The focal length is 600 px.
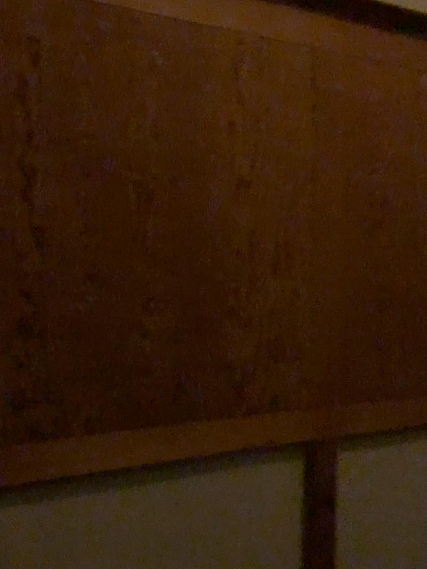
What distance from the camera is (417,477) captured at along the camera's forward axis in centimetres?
223

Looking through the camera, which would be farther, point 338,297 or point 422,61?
point 422,61

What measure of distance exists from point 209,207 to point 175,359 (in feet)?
1.45

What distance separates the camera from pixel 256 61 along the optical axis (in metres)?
1.78

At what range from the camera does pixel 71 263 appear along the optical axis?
5.01 feet

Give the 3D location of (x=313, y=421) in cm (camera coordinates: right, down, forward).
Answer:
(32, 44, 194)

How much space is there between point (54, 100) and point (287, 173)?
28.8 inches

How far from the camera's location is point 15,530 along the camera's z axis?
1510 mm

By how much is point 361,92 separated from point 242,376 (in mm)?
1002

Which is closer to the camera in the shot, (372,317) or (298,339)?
(298,339)

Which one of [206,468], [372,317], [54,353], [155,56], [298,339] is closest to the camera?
[54,353]

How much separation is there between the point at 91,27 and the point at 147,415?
1.03 metres

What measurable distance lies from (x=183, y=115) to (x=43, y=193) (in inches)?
18.1

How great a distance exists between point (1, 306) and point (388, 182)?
4.35 ft

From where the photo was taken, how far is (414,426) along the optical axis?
7.18ft

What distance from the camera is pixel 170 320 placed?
168 centimetres

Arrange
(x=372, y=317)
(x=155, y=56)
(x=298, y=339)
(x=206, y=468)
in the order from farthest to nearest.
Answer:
1. (x=372, y=317)
2. (x=298, y=339)
3. (x=206, y=468)
4. (x=155, y=56)

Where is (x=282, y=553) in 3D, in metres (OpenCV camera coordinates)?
(0.22, 0.85, 1.92)

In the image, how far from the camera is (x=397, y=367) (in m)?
2.11

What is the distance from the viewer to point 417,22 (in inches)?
81.1

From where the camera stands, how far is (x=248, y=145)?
5.84 feet

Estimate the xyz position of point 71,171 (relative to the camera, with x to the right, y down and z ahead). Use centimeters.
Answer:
(-36, -29, 151)
